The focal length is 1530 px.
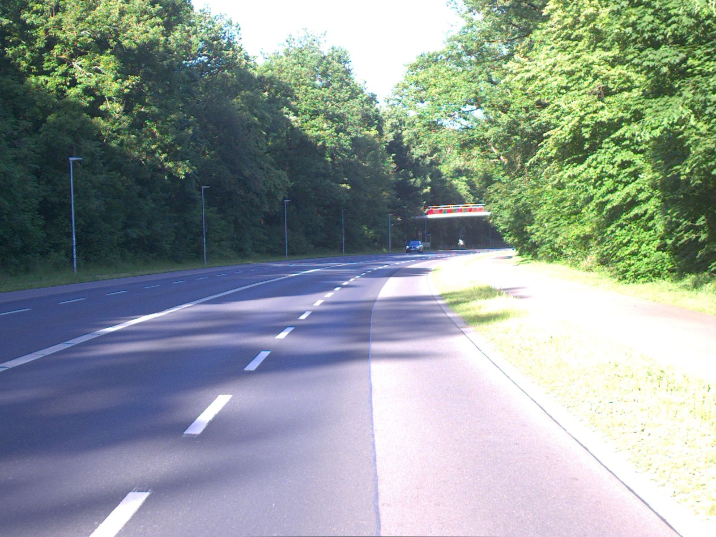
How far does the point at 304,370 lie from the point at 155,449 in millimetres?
7312

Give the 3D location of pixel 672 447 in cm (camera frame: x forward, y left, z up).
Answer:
(1174, -241, -136)

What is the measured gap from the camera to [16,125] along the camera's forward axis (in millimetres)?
63136

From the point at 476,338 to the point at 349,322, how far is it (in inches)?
193

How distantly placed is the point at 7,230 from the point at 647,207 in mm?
28557

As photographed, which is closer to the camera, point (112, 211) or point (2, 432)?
point (2, 432)

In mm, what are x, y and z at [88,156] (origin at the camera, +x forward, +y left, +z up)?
(75875, 13336, 5499)

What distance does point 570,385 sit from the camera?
1686 centimetres

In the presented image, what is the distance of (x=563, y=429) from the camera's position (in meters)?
13.3

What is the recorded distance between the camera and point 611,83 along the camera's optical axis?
146 feet

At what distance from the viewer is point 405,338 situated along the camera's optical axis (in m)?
25.7

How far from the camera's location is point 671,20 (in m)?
29.8

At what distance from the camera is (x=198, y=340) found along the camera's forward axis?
79.1 ft

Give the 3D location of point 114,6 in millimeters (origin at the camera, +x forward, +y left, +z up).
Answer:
(73999, 11741, 12583)

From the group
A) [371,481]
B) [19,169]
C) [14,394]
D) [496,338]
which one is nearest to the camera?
[371,481]

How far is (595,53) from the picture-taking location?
150ft

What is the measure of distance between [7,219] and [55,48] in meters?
13.0

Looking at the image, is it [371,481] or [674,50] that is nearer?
[371,481]

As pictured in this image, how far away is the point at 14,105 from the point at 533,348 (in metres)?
52.7

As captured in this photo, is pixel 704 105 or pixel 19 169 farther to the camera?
pixel 19 169

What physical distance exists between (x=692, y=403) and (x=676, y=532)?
6251 mm

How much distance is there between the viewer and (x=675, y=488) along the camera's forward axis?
32.5ft

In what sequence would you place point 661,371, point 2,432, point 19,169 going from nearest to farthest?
point 2,432 → point 661,371 → point 19,169
